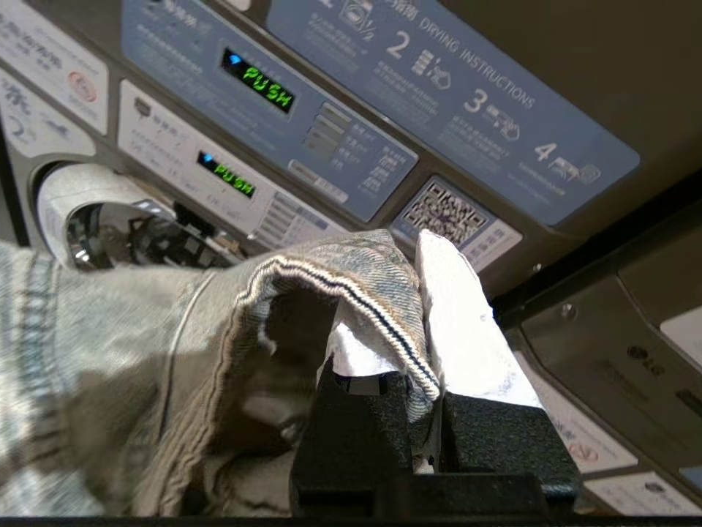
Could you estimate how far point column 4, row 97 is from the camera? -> 60.3 centimetres
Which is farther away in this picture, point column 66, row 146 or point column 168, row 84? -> point column 66, row 146
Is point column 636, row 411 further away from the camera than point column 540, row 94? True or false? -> true
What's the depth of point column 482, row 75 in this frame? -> 32.6 centimetres
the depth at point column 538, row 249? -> 43.1 centimetres
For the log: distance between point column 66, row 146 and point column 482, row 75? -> 53.1 centimetres
